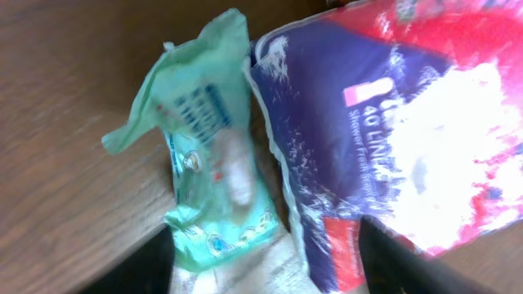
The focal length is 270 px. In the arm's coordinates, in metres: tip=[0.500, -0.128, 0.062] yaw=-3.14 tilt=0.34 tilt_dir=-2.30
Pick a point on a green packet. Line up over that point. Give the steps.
Green packet: at (191, 102)
Spot straight below the gripper: (244, 210)
Gap right in the picture ≈ -0.022 m
Gap up in the picture ≈ 0.049 m
Picture right, in the arm's axes = (cos(yaw), sin(yaw)) = (cos(-3.14), sin(-3.14)) = (-1.000, -0.002)
Picture up, in the arm's axes = (-sin(yaw), cos(yaw)) = (0.002, -1.000)
Move = gap right × picture right + gap up × picture up = -0.022 × (-1.000, -0.002) + 0.049 × (0.002, -1.000) = (0.022, -0.049) m
Target = tip + move = (0.500, -0.128) + (0.022, -0.049) = (0.522, -0.177) m
Distance to move = √(0.022² + (-0.049)²) = 0.054 m
Lined up to begin with (within 0.02 m)? 0.054 ≥ 0.02, so no
